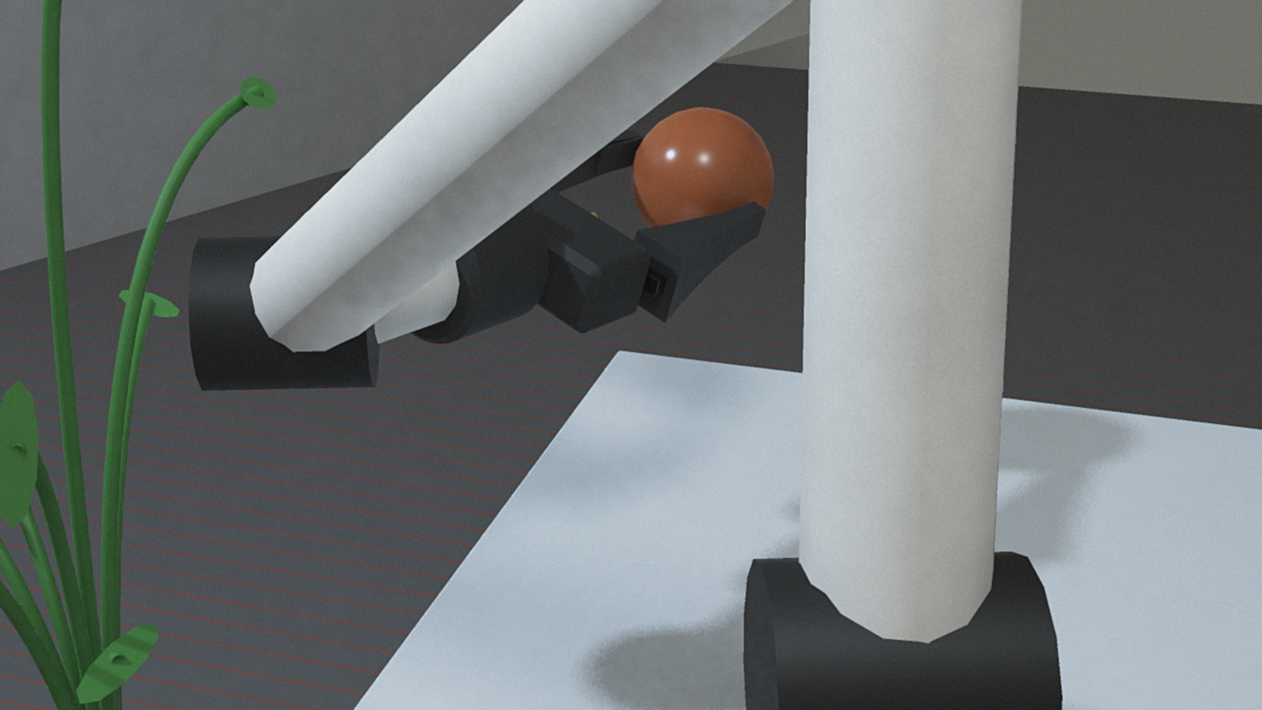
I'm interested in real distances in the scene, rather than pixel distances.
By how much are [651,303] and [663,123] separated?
122 millimetres

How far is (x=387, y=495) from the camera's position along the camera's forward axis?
232.2 cm

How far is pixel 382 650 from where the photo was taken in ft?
6.47

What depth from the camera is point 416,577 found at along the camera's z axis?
2.12 m

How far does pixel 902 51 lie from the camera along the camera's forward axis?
34.6 cm

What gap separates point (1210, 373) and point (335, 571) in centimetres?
147.2

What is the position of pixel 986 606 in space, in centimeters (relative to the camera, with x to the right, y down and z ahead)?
(8.2, 5.8, 38.4)

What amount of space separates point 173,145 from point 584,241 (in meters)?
2.79

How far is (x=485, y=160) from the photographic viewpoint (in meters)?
0.48

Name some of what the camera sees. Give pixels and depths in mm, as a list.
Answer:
- ball (699, 167): 801 mm

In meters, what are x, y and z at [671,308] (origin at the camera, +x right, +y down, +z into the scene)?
(0.018, -0.021, 0.740)

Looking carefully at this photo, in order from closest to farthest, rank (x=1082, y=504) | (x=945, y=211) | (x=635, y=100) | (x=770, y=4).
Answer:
(x=945, y=211)
(x=770, y=4)
(x=635, y=100)
(x=1082, y=504)

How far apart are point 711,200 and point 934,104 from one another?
0.46m

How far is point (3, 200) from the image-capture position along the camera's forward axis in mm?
3071

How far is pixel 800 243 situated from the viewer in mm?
3271

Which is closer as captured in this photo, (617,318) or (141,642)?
(141,642)

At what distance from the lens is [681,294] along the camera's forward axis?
746mm

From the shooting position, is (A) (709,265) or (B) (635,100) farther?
(A) (709,265)
